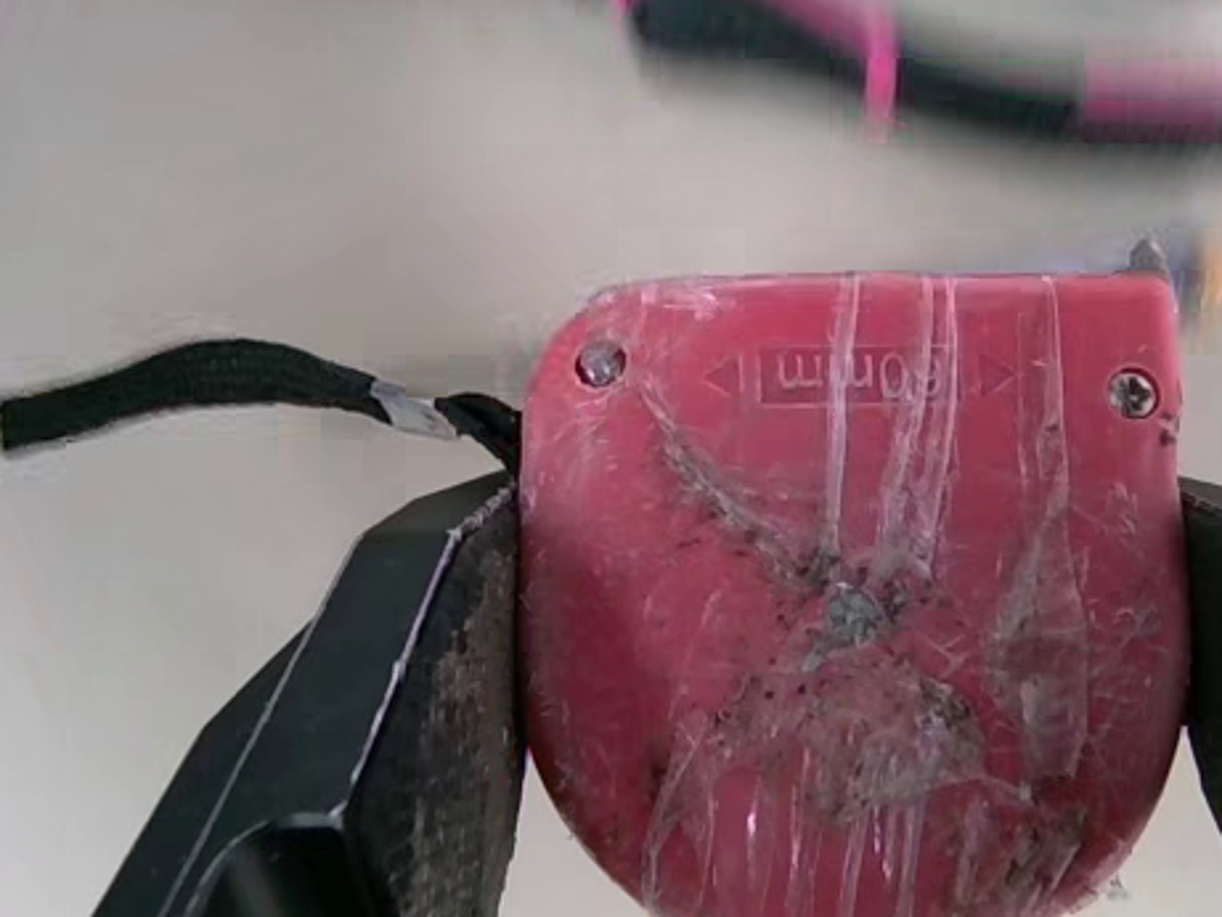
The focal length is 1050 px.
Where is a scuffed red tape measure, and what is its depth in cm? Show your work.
Position in the image: (854, 584)
Edges: (526, 620), (1186, 620)
Span in pixels = 1186 - 526 = 660 px
Physical span ≈ 5.4 cm
Distance from the camera = focal length × physical span / span in pixels = 1050 × 5.4 / 660 = 8.6 cm
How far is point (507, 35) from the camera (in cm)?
15.2
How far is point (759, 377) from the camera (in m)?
0.09
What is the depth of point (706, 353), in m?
0.09
